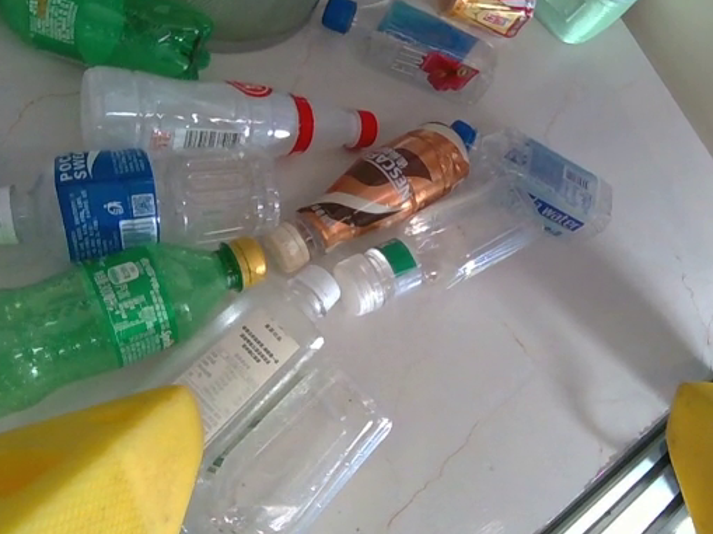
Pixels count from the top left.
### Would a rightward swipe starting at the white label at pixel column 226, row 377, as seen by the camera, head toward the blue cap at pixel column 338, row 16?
Yes.

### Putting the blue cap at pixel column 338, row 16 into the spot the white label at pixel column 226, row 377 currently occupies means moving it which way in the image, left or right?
Left.

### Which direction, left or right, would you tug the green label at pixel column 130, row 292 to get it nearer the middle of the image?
Right.

